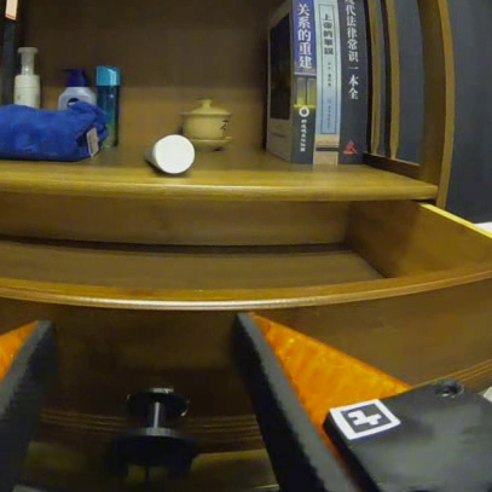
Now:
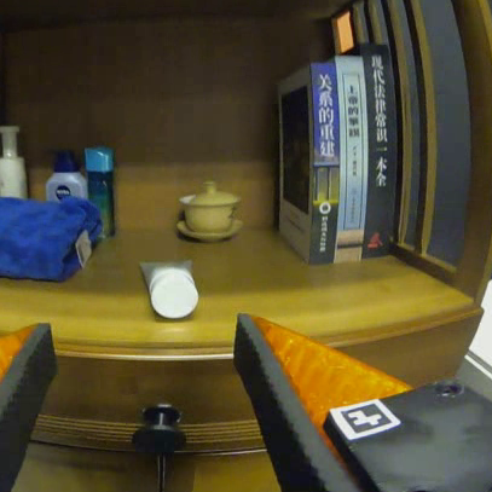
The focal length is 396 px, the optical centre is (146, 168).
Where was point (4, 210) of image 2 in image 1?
[22, 110]
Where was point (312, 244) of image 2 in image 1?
[293, 146]
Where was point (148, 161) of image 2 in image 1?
[151, 83]
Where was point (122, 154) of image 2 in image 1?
[128, 75]
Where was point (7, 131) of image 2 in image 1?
[27, 51]
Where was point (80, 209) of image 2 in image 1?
[90, 111]
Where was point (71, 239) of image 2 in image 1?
[84, 129]
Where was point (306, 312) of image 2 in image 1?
[284, 179]
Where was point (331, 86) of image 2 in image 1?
[309, 12]
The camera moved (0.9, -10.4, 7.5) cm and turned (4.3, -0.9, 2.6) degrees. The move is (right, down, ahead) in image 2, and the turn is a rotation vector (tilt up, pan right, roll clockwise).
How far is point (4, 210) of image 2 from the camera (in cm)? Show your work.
In image 1: (22, 110)
Lens distortion: too large to triangulate
Estimated depth ≈ 48.2 cm
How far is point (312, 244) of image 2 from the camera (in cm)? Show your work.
In image 1: (293, 146)
Lens distortion: too large to triangulate
Estimated depth ≈ 40.4 cm
